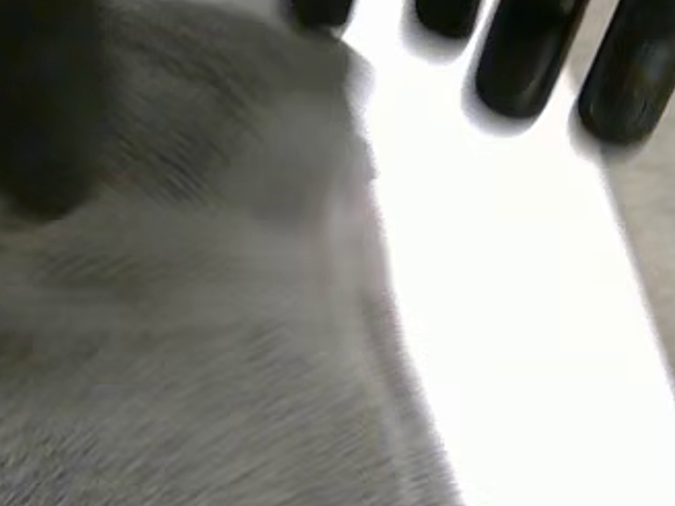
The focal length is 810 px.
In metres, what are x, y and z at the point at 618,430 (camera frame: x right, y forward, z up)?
(0.177, 0.517, -0.111)

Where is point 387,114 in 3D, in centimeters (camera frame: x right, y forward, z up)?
(2.9, 45.6, 7.9)

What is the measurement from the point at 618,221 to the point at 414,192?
290 mm

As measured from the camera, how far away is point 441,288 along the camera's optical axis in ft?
1.395

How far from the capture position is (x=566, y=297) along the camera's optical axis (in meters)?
0.534

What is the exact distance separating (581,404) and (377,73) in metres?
0.232

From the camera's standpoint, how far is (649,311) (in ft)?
2.102

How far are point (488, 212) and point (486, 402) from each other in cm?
13.1

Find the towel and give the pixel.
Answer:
(118, 476)

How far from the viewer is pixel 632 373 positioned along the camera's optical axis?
57.0 cm

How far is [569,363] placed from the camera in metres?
0.500

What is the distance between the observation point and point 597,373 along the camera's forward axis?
0.525 metres

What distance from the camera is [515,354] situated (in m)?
0.454

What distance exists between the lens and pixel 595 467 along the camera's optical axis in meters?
0.473
